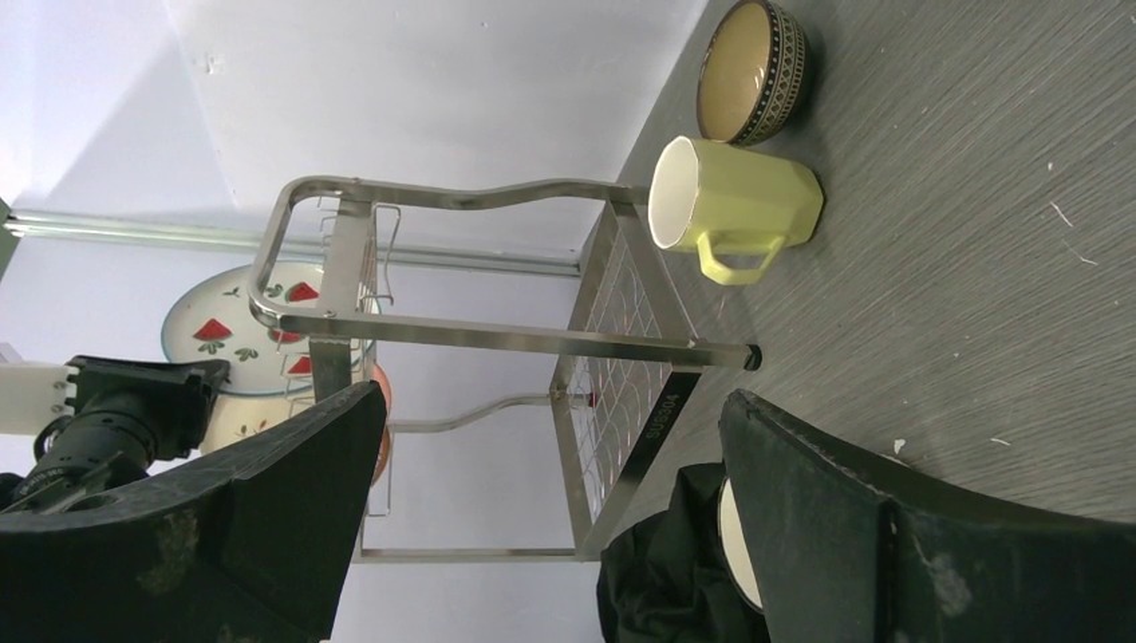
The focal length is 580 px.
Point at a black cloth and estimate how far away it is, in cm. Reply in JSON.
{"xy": [669, 595], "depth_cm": 51.5}
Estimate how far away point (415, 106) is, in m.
0.786
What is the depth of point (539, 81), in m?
0.752
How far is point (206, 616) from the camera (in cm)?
7.6
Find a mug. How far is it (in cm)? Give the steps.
Location: (736, 200)
Endpoints: (649, 195), (810, 236)
Size in the image = sqrt((810 - 649)^2 + (236 - 195)^2) = 166 px
Real size ≈ 12.5 cm
Depth = focal length * real size / size in the image = 580 * 12.5 / 166 = 43.7 cm
